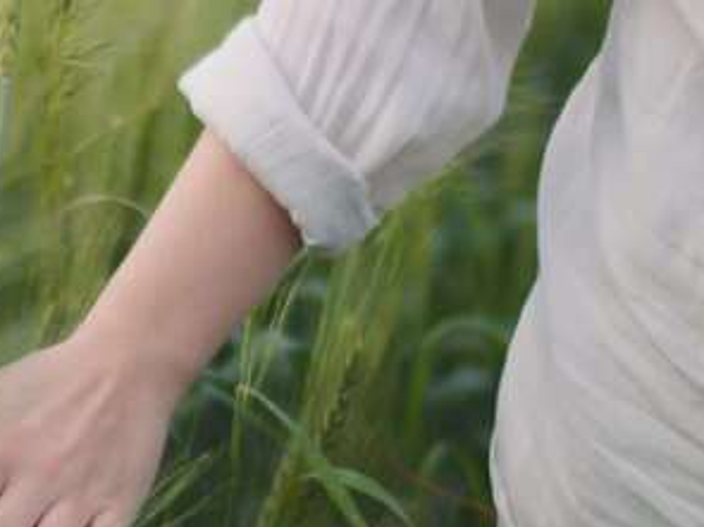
The real-world length of the white cuff comes to approximately 0.11 m.
